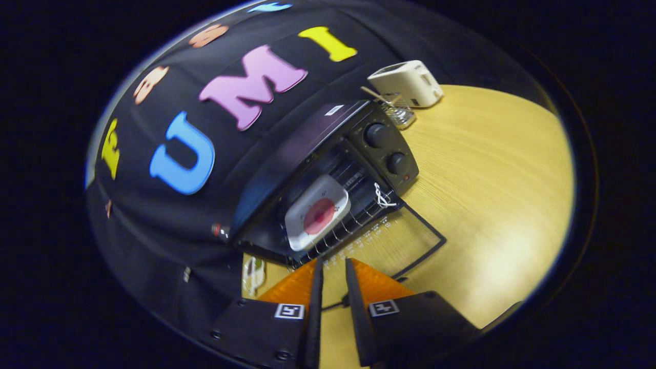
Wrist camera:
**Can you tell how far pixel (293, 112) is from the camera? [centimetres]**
57

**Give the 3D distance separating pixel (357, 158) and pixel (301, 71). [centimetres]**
59

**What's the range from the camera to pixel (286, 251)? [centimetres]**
31

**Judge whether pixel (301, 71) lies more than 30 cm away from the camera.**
yes

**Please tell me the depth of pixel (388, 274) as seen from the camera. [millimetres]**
224

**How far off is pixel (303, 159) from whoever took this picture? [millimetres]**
204

